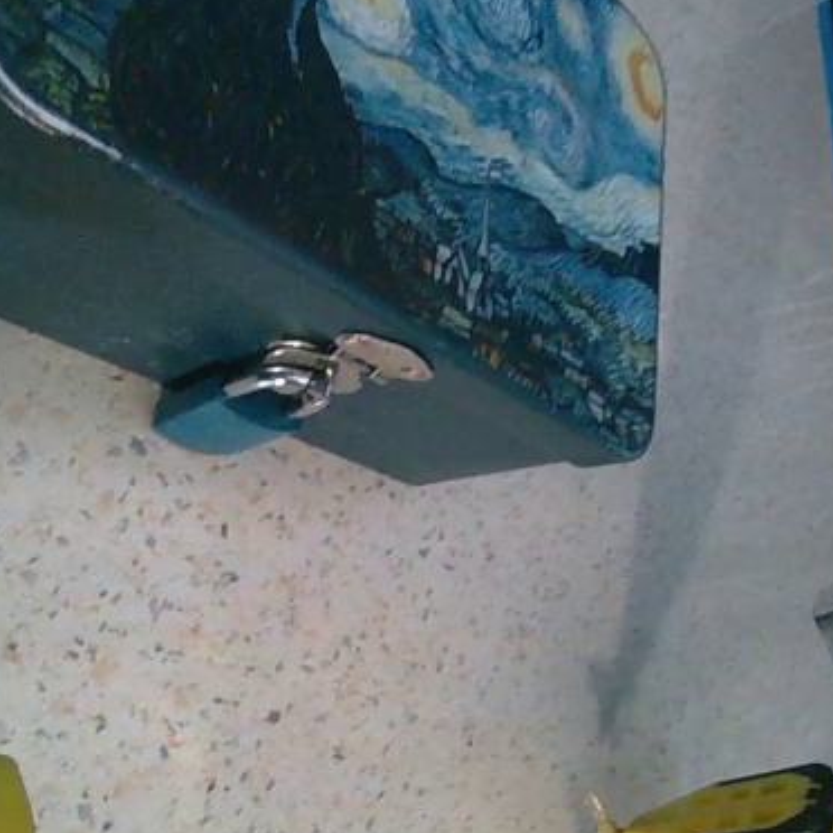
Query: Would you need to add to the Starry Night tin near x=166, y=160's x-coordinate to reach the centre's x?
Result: yes
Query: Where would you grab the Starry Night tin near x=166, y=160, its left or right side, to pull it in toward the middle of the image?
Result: right
